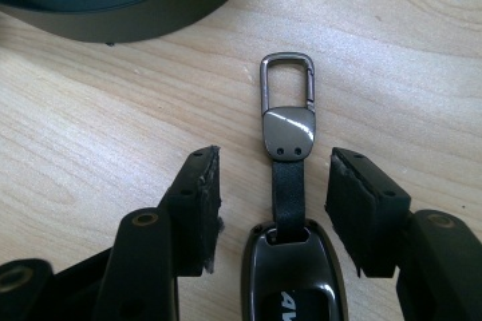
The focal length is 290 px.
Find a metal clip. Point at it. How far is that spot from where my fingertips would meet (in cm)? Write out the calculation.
Where the fingertips would meet: pixel (274, 177), depth ≈ 11.2 cm
Metal clip: pixel (288, 121), depth ≈ 9.8 cm
Forward = object depth - fingertip depth = 9.8 - 11.2 = -1.4 cm
Right of the fingertips ≈ 0.4 cm
Down from the fingertips ≈ -2.0 cm
Straight-line distance = sqrt(forward^2 + right^2 + down^2) = sqrt((-1.4)^2 + 0.4^2 + (-2.0)^2) = 2.5 cm
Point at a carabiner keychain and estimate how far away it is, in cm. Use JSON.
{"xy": [292, 277], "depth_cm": 8.3}
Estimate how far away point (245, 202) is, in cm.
12.3
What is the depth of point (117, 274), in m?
0.052
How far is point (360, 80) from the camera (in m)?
0.118
